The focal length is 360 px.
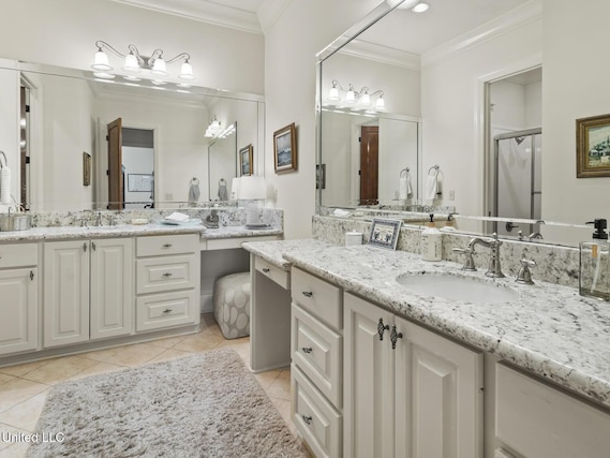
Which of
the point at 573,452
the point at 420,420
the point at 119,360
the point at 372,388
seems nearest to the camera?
the point at 573,452

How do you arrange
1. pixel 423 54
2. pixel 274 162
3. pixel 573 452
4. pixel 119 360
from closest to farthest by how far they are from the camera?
pixel 573 452, pixel 423 54, pixel 119 360, pixel 274 162

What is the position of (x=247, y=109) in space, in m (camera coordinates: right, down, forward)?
(-0.57, -1.17, 3.59)

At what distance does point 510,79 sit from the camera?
4.17ft

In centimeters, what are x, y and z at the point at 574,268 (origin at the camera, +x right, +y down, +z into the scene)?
(79, 12, 105)

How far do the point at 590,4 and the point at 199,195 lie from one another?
3.09 m

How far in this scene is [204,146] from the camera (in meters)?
3.51

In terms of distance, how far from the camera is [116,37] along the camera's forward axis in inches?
121

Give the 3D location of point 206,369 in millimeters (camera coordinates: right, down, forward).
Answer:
(-632, 903, 2357)

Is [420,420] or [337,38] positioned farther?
[337,38]

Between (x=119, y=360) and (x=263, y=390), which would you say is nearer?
(x=263, y=390)

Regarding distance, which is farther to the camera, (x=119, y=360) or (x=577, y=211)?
(x=119, y=360)

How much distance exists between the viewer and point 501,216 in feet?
4.42

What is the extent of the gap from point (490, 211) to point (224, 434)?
153 cm

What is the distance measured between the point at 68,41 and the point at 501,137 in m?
3.26

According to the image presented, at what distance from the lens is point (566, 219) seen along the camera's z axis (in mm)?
1108

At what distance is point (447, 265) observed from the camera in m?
1.41

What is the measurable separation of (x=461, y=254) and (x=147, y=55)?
10.2 feet

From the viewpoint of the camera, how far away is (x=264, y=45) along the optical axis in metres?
3.61

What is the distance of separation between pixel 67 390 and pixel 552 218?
2537 millimetres

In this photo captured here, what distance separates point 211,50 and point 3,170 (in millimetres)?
1942

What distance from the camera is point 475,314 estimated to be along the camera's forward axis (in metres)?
0.81

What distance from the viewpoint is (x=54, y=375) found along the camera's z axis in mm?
2319
